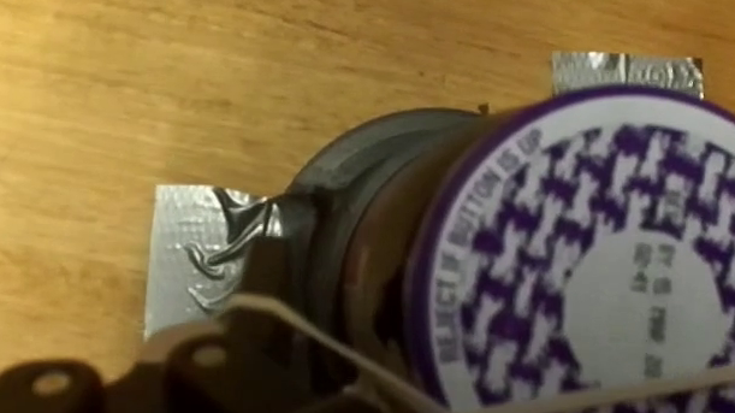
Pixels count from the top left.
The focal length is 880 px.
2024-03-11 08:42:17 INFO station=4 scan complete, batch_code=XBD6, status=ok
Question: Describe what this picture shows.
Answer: A close-up, tilted view of a jar with a purple and white patterned lid, next to a dark round object and pieces of silver tape on a wooden surface.

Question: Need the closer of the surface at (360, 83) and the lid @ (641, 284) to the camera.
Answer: the lid @ (641, 284)

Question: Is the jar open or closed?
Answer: The jar is closed.

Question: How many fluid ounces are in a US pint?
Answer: There are 16 fluid ounces in a US pint.

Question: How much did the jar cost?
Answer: Can't tell from the photo.

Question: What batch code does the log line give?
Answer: The batch code is XBD6.

